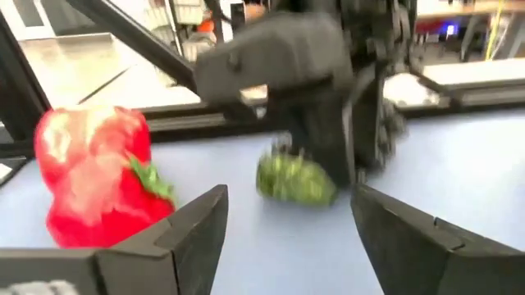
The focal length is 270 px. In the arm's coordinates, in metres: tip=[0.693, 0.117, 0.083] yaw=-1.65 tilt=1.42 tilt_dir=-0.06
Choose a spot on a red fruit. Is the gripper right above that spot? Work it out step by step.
Red fruit: at (98, 176)
Spot straight below the gripper: (297, 290)
Offset right in the image ≈ -0.096 m
Offset up in the image ≈ 0.025 m
Image right, in the arm's axes = (cos(yaw), sin(yaw)) = (cos(-1.65), sin(-1.65)) = (-0.079, -0.997)
Image up, in the arm's axes = (-sin(yaw), cos(yaw)) = (0.997, -0.079)
Move = offset right · image right + offset up · image up = -0.096 · (-0.079, -0.997) + 0.025 · (0.997, -0.079) = (0.033, 0.094) m
New position = tip + move = (0.693, 0.117) + (0.033, 0.094) = (0.726, 0.211) m
Distance to move = √(0.033² + 0.094²) = 0.100 m
Lined up (within 0.02 m)? 0.100 ≥ 0.02, so no
